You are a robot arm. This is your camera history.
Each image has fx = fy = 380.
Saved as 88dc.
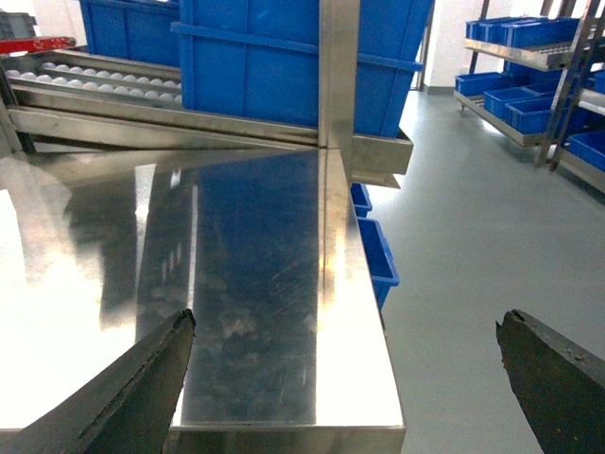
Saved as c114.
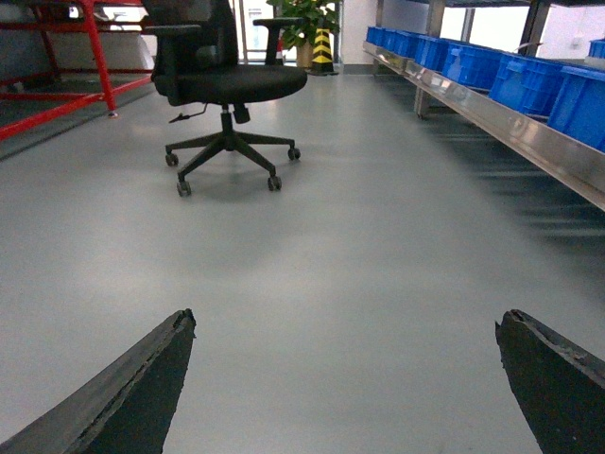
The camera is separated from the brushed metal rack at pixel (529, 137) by 110.2 centimetres.
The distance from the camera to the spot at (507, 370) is 9.4 centimetres.
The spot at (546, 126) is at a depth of 104.5 centimetres.
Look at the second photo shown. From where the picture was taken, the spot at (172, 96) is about 142.3 centimetres away.
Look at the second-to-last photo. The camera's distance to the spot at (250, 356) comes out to 28.9 centimetres.
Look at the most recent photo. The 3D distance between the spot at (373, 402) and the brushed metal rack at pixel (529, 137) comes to 88.5 centimetres.
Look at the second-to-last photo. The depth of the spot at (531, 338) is 8.4 centimetres.
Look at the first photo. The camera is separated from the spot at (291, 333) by 31.0 centimetres.
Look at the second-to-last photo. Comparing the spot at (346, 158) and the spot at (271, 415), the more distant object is the spot at (346, 158).
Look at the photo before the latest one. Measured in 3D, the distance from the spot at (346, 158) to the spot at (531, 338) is 66.7 centimetres.
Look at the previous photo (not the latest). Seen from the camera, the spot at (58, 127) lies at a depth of 71.0 centimetres.
